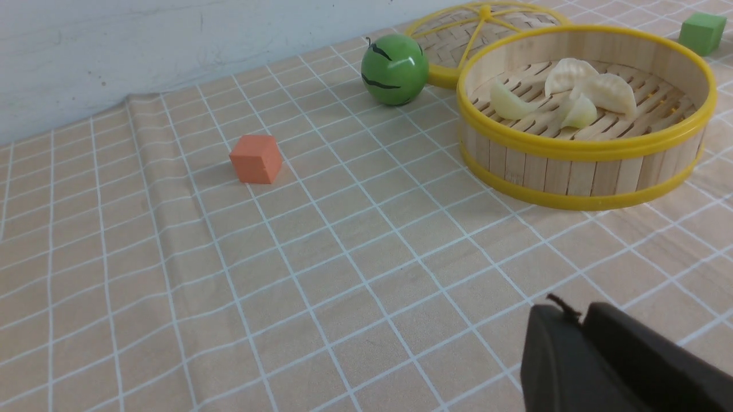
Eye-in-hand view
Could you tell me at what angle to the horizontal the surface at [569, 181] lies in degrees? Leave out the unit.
89
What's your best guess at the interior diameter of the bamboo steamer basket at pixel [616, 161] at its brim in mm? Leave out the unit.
201
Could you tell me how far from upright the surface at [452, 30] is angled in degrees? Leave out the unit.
79
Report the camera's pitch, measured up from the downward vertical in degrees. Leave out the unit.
49
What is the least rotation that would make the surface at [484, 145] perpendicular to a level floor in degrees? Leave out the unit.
3
